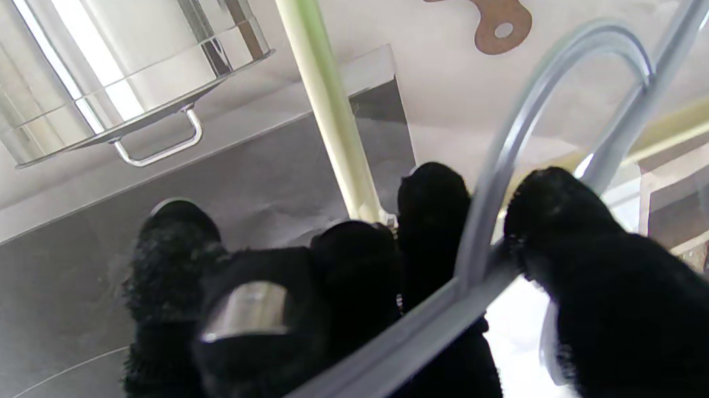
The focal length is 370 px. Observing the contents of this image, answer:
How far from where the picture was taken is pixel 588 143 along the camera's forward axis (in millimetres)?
452

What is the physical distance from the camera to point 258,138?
38.4 centimetres

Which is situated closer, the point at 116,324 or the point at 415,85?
the point at 415,85

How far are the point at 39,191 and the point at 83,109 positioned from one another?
102mm

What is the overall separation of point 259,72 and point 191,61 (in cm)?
6.2

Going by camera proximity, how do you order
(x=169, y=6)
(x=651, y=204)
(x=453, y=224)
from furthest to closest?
(x=651, y=204) → (x=169, y=6) → (x=453, y=224)

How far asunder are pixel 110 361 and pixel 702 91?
2.718 ft

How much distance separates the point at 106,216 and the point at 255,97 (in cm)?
20.7

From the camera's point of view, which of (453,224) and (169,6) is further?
(169,6)

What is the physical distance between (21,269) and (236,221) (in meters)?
0.24

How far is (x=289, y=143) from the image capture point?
1.279ft

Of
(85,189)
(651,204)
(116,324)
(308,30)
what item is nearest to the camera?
(308,30)

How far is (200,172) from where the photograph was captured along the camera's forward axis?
1.285 feet

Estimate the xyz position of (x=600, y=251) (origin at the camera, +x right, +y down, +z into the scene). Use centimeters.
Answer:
(4.6, 1.0, 6.6)

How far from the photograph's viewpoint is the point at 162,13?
34.4 centimetres

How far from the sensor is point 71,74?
1.173 ft

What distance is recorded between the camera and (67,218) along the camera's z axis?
0.40 m

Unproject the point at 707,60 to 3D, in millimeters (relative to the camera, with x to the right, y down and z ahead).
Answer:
(441, -173, 446)

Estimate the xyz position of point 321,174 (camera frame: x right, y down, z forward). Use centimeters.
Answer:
(-3.5, -2.5, 40.5)

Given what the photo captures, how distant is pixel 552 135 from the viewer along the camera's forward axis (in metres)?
0.44

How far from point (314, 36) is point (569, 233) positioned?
11.5cm

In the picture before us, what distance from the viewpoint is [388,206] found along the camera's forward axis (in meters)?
0.43

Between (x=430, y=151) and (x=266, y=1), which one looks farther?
(x=430, y=151)
